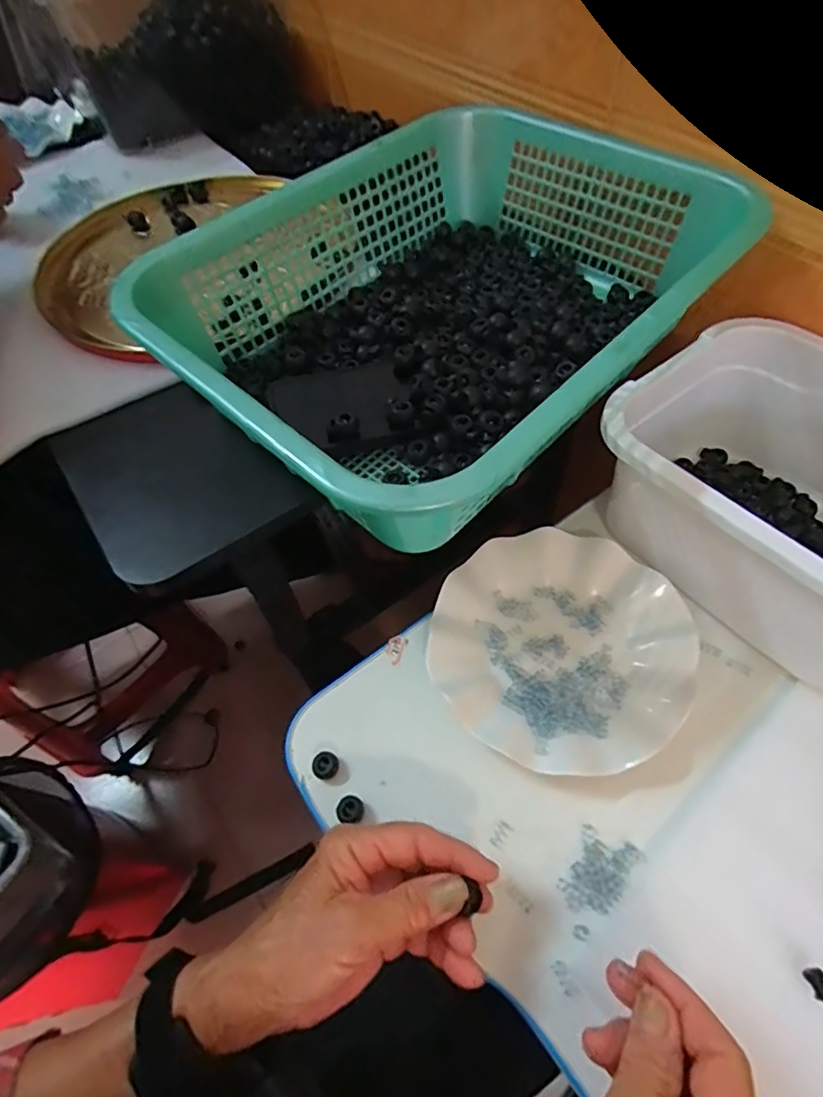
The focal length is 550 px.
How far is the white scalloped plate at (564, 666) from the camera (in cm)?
40.3
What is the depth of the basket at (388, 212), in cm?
39.9
